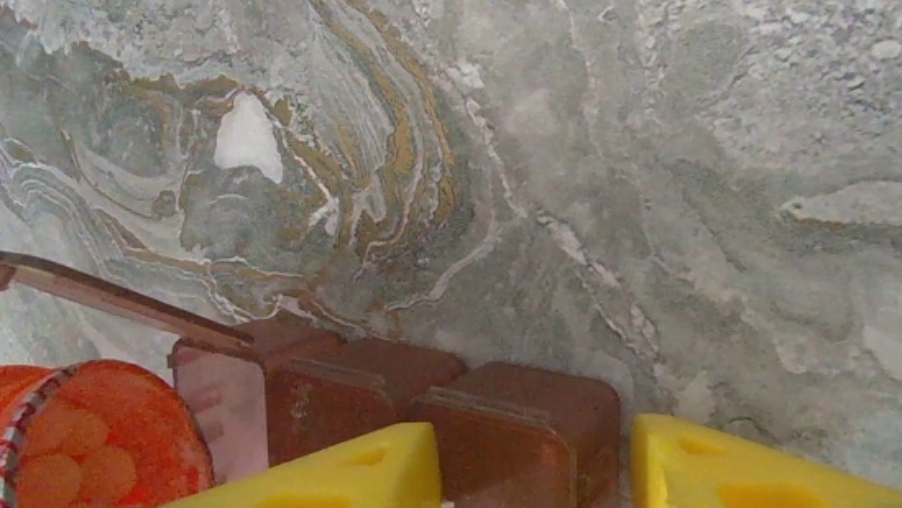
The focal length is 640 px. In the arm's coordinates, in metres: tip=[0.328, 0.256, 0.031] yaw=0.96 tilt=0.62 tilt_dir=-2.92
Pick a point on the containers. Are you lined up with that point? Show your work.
Containers: pixel (354, 378)
Going straight down, the gripper lands at: (535, 449)
Error right in the image ≈ -0.030 m
Error up in the image ≈ 0.007 m
Image right, in the arm's axes = (cos(yaw), sin(yaw)) = (cos(0.96), sin(0.96)) = (0.574, 0.819)
Image up, in the arm's axes = (-sin(yaw), cos(yaw)) = (-0.819, 0.574)
Move = error right * image right + error up * image up = -0.030 * (0.574, 0.819) + 0.007 * (-0.819, 0.574) = (-0.023, -0.021) m
Target = tip + move = (0.328, 0.256) + (-0.023, -0.021) = (0.305, 0.235) m
Length of the move = sqrt((-0.023)^2 + (-0.021)^2) = 0.031 m
Lined up (within 0.02 m)? 0.031 >= 0.02, so no
